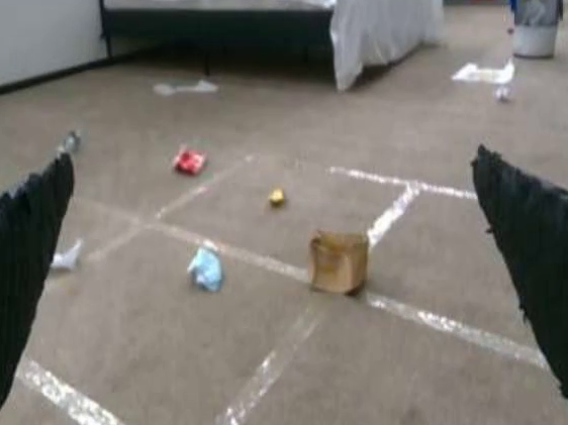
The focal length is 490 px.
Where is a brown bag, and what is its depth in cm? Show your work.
Position in the image: (338, 253)
Edge pixels: (310, 262), (367, 262)
Apparent size = 367 - 310 = 57 px
Actual size ≈ 12.8 cm
Distance from the camera = focal length × actual size / apparent size = 490 × 12.8 / 57 = 110.0 cm
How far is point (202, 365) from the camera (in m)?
0.948
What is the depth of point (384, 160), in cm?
179.9
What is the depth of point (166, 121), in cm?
242.0
